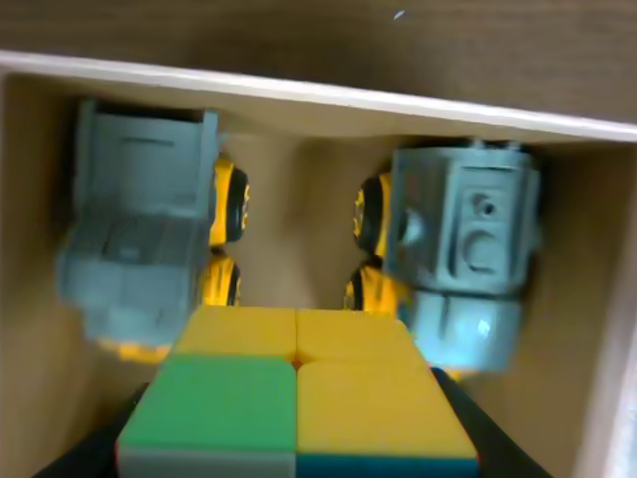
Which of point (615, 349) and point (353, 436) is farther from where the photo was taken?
point (615, 349)

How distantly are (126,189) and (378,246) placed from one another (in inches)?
4.04

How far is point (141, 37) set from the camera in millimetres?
198

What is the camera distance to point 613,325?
135mm

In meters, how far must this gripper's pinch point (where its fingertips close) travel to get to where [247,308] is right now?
0.02

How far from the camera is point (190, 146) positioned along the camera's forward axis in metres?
0.14

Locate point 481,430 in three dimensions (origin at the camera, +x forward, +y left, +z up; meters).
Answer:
(0.070, -0.025, -0.030)

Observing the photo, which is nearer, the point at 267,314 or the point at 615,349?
the point at 267,314

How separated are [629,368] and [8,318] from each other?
7.21 inches

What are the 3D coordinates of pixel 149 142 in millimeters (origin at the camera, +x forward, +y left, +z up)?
(143, 58, 33)

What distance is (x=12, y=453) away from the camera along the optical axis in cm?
13.0

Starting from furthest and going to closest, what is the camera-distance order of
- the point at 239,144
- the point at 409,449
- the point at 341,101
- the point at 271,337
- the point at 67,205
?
the point at 239,144 → the point at 67,205 → the point at 341,101 → the point at 271,337 → the point at 409,449

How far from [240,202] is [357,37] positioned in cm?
9.9

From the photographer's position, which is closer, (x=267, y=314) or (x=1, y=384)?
(x=267, y=314)

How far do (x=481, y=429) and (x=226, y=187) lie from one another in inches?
5.22

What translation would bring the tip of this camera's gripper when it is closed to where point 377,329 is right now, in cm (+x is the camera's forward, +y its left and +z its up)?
(0.2, -2.2, 1.4)

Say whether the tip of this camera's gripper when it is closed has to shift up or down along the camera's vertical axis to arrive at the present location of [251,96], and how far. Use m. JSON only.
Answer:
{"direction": "up", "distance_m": 0.074}

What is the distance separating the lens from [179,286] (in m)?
0.14

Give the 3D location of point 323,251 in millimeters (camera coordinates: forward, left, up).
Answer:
(217, -2, -6)

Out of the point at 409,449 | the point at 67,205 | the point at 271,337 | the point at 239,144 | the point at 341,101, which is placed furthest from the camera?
the point at 239,144

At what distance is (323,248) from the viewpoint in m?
0.22

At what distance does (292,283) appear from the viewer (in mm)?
217

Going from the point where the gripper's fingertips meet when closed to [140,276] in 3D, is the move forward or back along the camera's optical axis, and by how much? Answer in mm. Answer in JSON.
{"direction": "forward", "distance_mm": 40}

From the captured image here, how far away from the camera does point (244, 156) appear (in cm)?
20.7

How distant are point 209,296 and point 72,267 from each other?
50 millimetres

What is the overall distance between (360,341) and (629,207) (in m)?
0.10

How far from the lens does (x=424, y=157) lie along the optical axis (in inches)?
6.07
